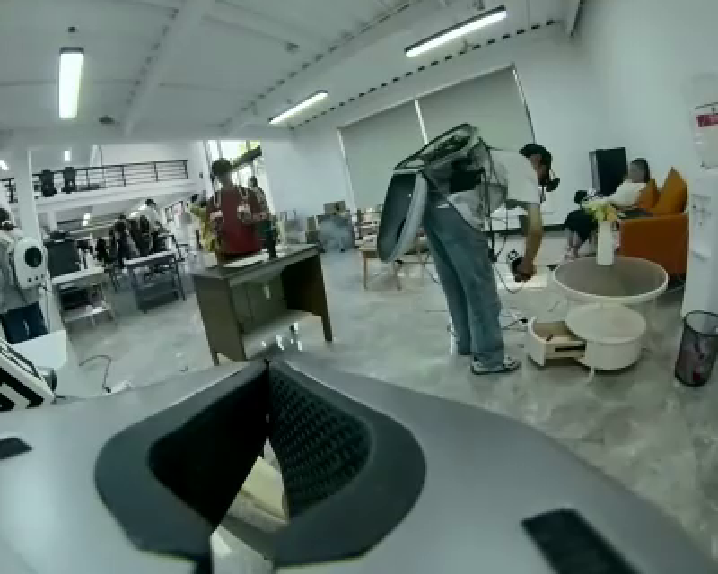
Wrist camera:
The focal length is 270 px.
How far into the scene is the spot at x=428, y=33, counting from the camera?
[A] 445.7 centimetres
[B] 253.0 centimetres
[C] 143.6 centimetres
[B] 253.0 centimetres
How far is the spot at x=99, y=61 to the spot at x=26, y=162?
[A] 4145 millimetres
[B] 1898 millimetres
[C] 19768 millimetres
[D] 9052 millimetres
[B] 1898 millimetres
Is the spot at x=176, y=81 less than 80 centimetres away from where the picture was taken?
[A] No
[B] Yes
[A] No
